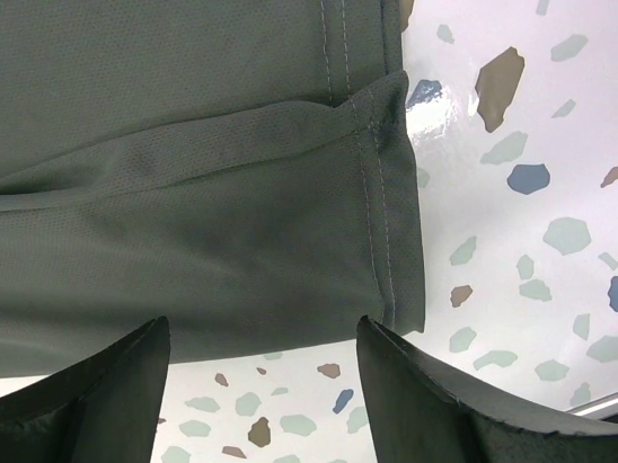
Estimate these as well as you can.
Question: So is the grey cloth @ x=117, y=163 left of the fingers, or right of them?
Answer: For the grey cloth, it's left.

Question: Estimate the distance between the camera and the grey cloth.
Answer: Around 6.2 inches.

